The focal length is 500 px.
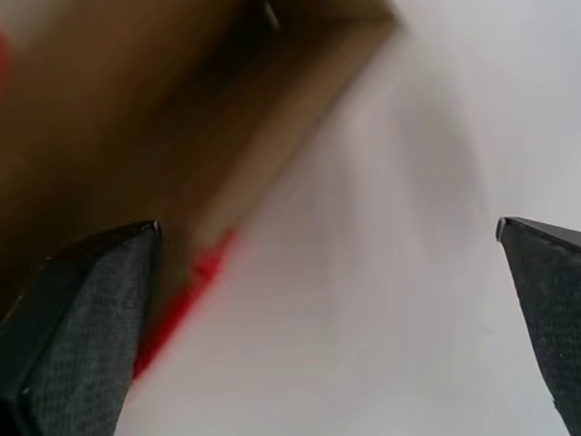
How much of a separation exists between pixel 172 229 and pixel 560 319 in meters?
0.07

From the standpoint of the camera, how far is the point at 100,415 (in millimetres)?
75

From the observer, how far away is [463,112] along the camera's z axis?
12.8 cm

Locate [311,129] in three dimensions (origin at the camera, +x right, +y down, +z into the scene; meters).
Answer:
(0.004, -0.017, 0.091)

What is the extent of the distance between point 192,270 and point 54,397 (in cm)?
3.2

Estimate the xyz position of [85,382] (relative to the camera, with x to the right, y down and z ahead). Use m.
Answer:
(-0.028, 0.022, 0.069)

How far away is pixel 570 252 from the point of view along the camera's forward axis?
0.07m

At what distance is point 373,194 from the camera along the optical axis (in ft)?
0.42

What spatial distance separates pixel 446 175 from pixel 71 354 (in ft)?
0.32

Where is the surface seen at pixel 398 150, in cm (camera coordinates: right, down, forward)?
(2.9, -1.8, 13.0)

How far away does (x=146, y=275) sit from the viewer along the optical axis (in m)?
0.09

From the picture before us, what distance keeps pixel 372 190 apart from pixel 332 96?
0.139 ft

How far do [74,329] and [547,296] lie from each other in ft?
0.24

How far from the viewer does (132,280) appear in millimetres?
84

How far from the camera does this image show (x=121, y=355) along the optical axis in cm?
8.2

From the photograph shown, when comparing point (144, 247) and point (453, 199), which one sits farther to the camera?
point (453, 199)

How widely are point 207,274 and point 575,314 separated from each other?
2.37 inches

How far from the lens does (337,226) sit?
0.420 ft

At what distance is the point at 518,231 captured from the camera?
93 millimetres
